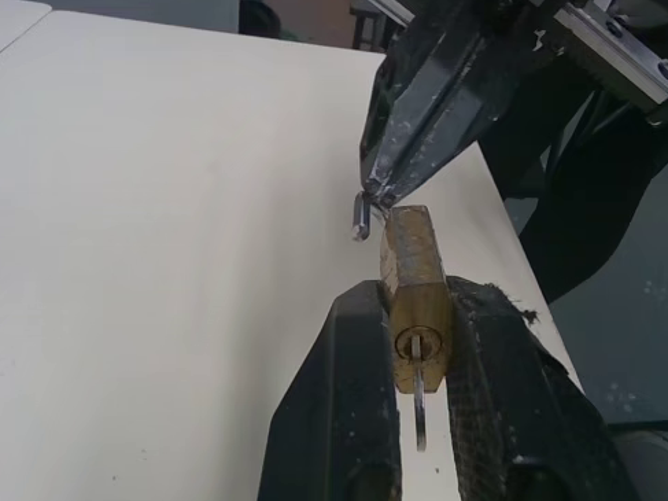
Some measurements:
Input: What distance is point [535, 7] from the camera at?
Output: Maybe 0.139 m.
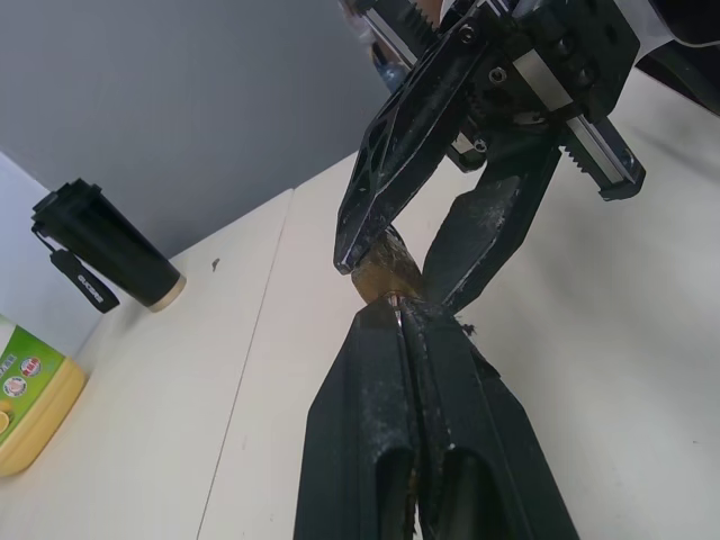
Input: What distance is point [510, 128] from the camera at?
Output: Maybe 0.143 m.
